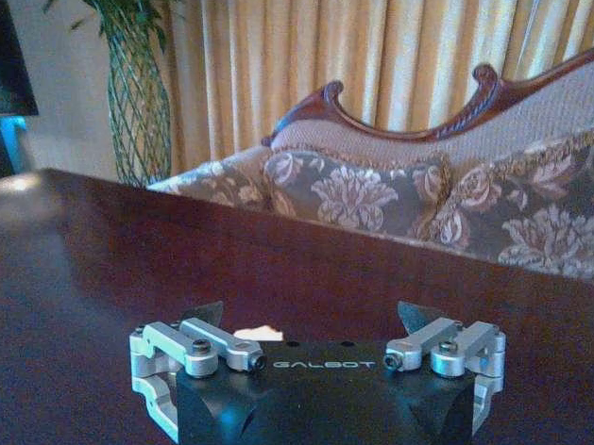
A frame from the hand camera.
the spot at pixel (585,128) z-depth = 1061 millimetres.
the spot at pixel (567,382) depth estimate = 228 millimetres.
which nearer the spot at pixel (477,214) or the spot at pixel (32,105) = The spot at pixel (477,214).
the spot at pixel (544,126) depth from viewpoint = 1215 millimetres.
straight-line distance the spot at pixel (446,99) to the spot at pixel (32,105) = 2150 millimetres.
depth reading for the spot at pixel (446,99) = 1851 millimetres.
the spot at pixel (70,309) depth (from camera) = 288 millimetres.
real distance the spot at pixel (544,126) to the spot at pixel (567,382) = 1252 millimetres.
